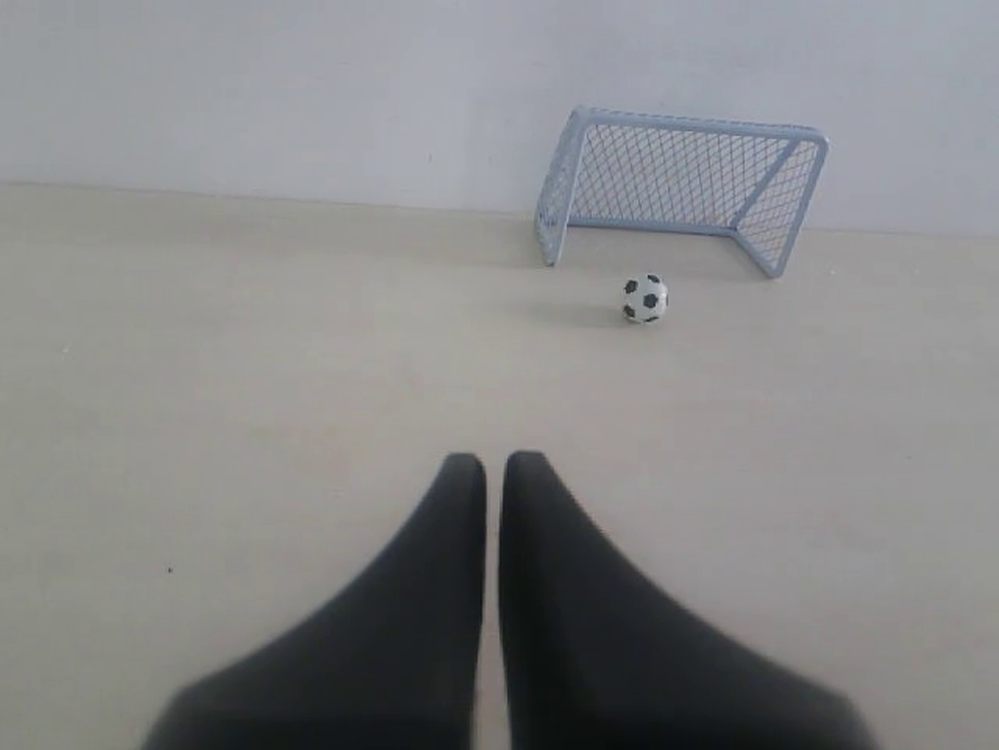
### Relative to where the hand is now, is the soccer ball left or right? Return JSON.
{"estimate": "right"}

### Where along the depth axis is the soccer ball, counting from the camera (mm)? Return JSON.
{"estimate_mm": 544}

